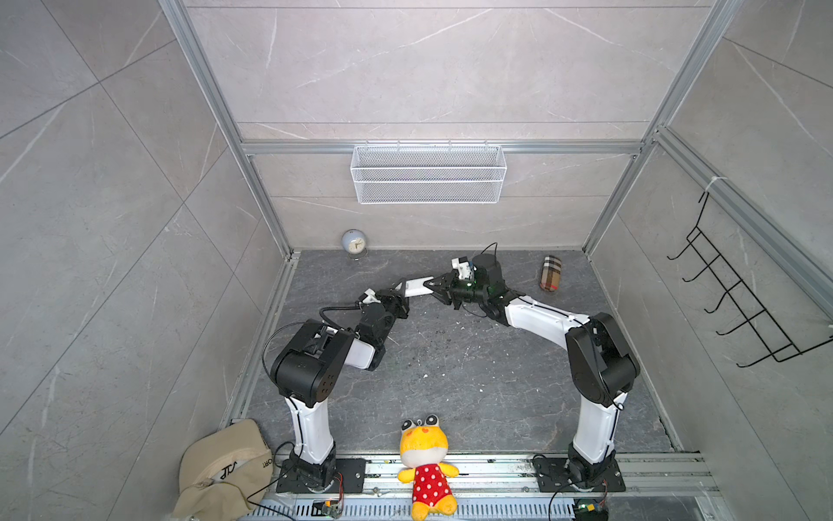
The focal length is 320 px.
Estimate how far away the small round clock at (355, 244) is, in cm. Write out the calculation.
Endpoints: (348, 230), (362, 258)
Physical span ≈ 11.8 cm
Apparent span = sqrt((362 - 348)^2 + (258 - 230)^2) = 31 px
Depth = focal length * physical span / apparent span = 320 * 11.8 / 31 = 121.8 cm
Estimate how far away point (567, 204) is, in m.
1.113
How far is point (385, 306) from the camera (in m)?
0.848
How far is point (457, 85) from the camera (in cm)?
81.3
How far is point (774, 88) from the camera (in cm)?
62.0
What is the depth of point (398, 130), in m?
0.911
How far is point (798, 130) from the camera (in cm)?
57.5
